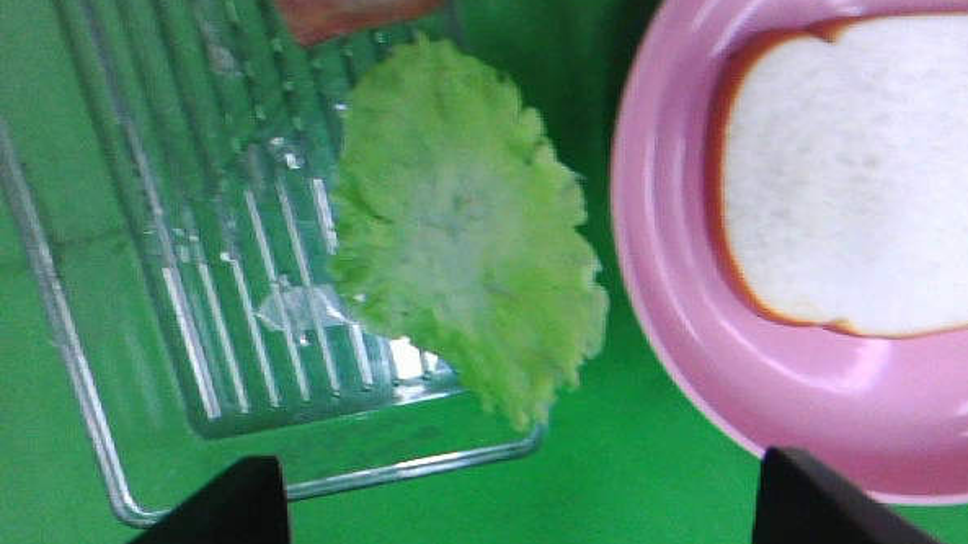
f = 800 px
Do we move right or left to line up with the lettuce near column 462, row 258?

Left

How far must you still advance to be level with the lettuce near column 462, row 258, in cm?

12.9 centimetres

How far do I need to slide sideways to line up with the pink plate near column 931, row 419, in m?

Right 0.148 metres

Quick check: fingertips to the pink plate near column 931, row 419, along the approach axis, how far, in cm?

15.0 centimetres

